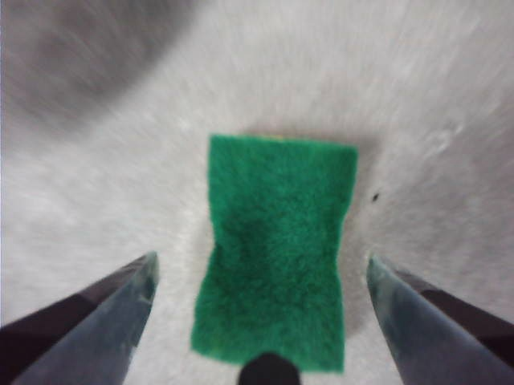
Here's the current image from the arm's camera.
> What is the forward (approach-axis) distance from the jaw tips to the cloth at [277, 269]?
2.2 centimetres
